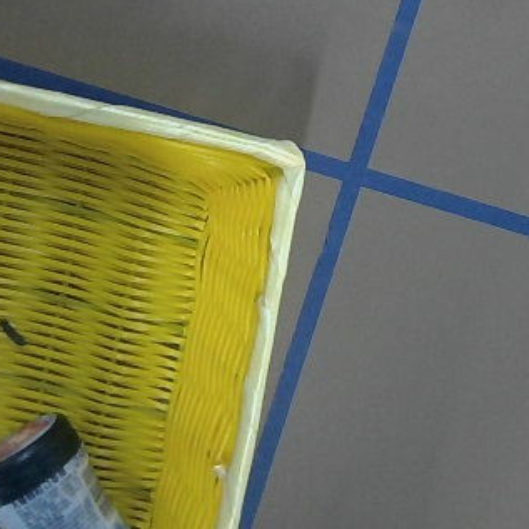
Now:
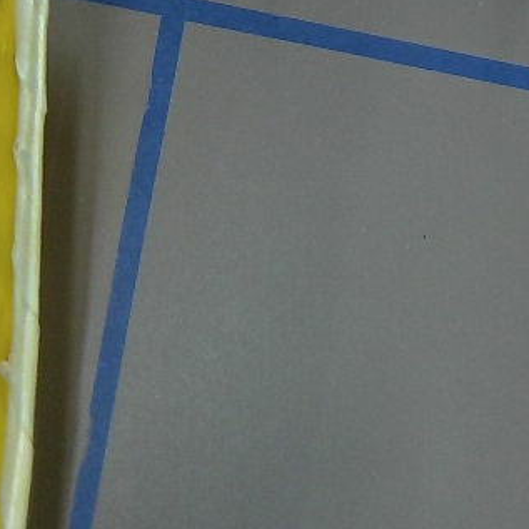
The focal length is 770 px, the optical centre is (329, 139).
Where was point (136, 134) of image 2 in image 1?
[311, 273]
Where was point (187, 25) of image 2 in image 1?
[362, 190]
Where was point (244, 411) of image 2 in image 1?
[366, 505]
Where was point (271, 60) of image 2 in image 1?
[424, 224]
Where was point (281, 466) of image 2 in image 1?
out of view
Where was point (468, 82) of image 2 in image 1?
out of view
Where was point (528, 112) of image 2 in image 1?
out of view
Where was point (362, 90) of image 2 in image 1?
[492, 254]
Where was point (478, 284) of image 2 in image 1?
out of view
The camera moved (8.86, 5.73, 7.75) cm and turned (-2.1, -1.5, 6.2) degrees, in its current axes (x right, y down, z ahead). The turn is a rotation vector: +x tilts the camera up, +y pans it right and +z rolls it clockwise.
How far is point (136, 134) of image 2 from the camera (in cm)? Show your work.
Match in image 1: (311, 273)
Lens distortion: small
Corrected for the turn = (311, 273) rotated by (2.1, 1.5, -6.2) degrees = (344, 244)
Disparity in x = 344 - 136 = 208 px
Pixels from centre = 344 - 329 = 15 px
Depth = (focal length * move right - pixels from centre * move ahead) / disparity = (770 * 8.86 - 15 * 7.75) / 208 = (6822.2 - 116.25) / 208 = 6705.95 / 208 = 32.2 cm
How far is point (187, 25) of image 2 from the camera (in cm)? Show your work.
Match in image 1: (362, 190)
Lens distortion: small
Corrected for the turn = (362, 190) rotated by (2.1, 1.5, -6.2) degrees = (386, 157)
Disparity in x = 386 - 187 = 199 px
Pixels from centre = 386 - 329 = 57 px
Depth = (focal length * move right - pixels from centre * move ahead) / disparity = (770 * 8.86 - 57 * 7.75) / 199 = (6822.2 - 441.75) / 199 = 6380.45 / 199 = 32.1 cm
